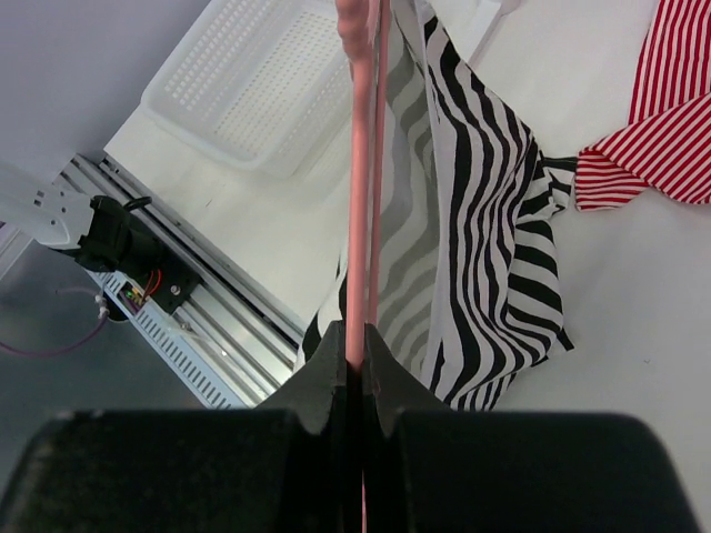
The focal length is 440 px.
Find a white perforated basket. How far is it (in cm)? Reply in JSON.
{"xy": [252, 88], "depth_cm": 69.7}
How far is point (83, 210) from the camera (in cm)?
50.8
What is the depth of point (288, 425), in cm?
3.6
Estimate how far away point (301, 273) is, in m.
0.57
